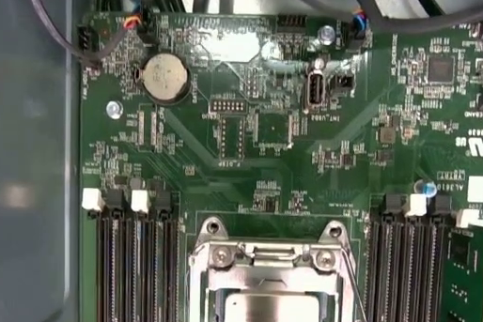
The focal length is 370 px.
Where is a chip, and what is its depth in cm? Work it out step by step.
Position in the image: (441, 66)
Edge pixels: (441, 55), (441, 83)
Size in the image = 83 - 55 = 28 px
True size ≈ 1.2 cm
Depth = focal length · true size / size in the image = 370 · 1.2 / 28 = 15.9 cm
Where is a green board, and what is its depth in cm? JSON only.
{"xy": [246, 157], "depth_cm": 16.8}
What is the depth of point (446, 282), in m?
0.161
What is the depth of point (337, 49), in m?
0.164
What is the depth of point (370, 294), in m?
0.168
